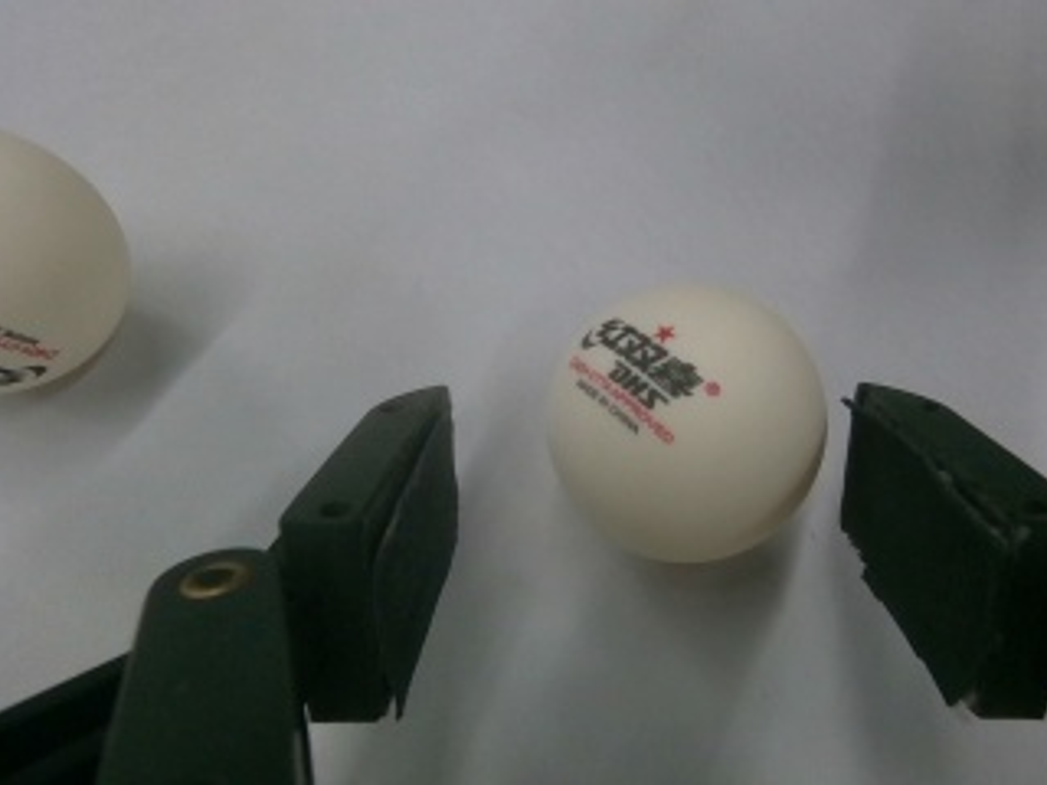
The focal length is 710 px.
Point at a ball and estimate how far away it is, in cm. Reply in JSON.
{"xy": [685, 397], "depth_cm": 8.4}
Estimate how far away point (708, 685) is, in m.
0.105
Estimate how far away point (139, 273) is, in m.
0.133
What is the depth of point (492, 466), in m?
0.120
